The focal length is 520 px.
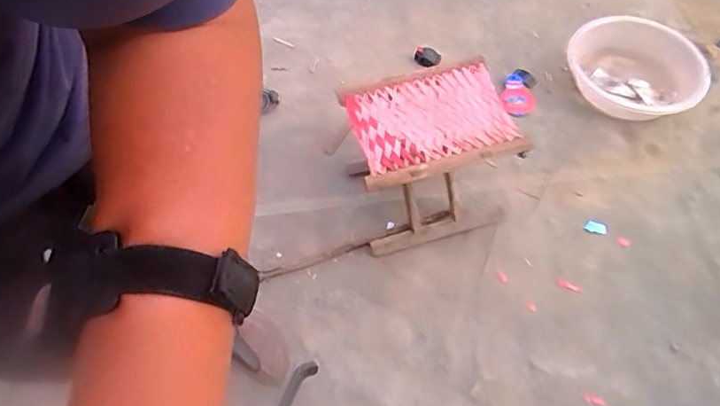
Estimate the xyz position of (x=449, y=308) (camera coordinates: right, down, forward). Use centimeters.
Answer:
(18.8, 21.5, 109.5)

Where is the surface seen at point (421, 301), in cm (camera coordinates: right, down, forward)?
(13.0, 20.3, 110.4)

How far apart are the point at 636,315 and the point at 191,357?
1051mm

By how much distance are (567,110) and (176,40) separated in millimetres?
1251

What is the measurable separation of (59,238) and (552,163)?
41.22 inches

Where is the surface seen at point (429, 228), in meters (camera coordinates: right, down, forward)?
(0.157, 0.053, 1.154)

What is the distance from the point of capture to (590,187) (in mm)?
1205

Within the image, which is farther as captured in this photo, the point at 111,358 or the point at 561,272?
the point at 561,272

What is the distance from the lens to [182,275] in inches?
9.20

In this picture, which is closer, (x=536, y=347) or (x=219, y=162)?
(x=219, y=162)

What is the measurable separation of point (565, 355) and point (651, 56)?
799 millimetres

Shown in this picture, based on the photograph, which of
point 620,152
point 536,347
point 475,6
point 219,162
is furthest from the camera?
point 475,6

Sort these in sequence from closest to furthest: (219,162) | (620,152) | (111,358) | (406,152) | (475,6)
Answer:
1. (111,358)
2. (219,162)
3. (406,152)
4. (620,152)
5. (475,6)

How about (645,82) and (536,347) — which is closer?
(536,347)

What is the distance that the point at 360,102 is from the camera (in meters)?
1.002

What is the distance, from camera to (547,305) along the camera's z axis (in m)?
1.085

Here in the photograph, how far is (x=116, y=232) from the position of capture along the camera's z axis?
23.6 cm

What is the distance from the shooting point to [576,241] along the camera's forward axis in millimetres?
1154

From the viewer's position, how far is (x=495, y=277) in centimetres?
111.5

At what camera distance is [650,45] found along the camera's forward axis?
1291mm

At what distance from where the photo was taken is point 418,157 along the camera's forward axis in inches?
36.77

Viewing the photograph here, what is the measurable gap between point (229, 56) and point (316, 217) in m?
0.980

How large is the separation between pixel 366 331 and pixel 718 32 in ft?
4.195
